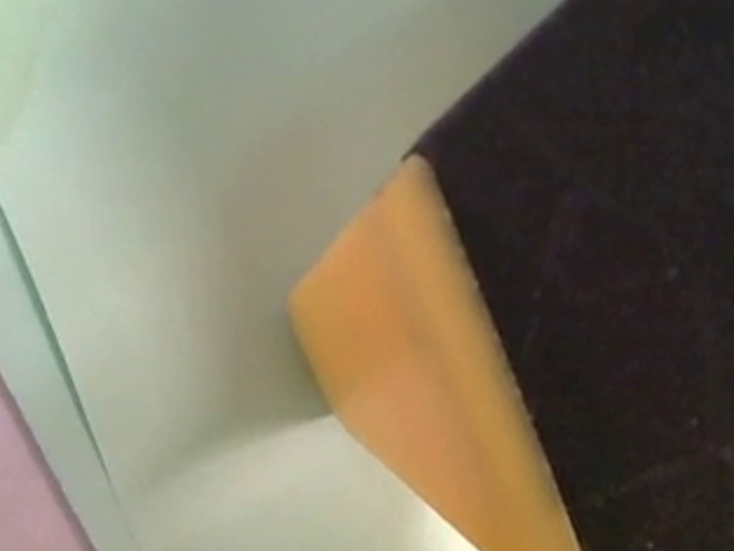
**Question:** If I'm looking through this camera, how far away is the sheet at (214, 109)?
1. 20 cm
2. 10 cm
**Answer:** 2

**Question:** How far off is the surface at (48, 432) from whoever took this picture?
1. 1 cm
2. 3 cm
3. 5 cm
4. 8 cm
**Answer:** 4

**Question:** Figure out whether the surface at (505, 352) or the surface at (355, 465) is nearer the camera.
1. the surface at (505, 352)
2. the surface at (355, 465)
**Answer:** 1

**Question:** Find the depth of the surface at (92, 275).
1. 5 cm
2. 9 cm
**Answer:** 2

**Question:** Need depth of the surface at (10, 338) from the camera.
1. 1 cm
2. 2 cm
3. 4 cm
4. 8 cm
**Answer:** 4

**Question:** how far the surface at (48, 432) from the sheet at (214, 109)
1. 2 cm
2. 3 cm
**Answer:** 2

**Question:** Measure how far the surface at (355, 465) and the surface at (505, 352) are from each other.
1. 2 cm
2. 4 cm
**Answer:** 2

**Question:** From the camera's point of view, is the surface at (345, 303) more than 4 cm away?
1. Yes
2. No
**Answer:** 1

